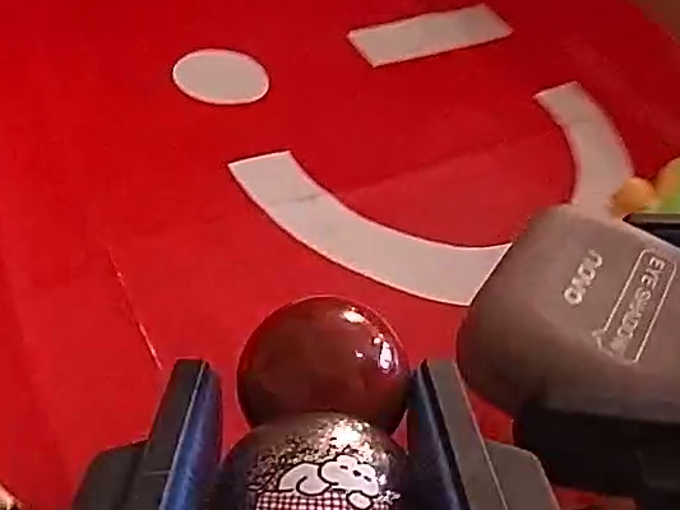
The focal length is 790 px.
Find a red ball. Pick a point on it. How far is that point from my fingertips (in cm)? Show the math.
Where the fingertips would meet: pixel (307, 388), depth ≈ 13.1 cm
Red ball: pixel (319, 351), depth ≈ 11.0 cm
Ahead = object depth - fingertip depth = 11.0 - 13.1 = -2.1 cm
Right of the fingertips ≈ 0.2 cm
Down from the fingertips ≈ -1.1 cm
Distance = sqrt(ahead^2 + right^2 + down^2) = sqrt((-2.1)^2 + 0.2^2 + (-1.1)^2) = 2.4 cm
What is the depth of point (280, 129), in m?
0.241
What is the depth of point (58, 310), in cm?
18.2
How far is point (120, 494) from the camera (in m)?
0.087
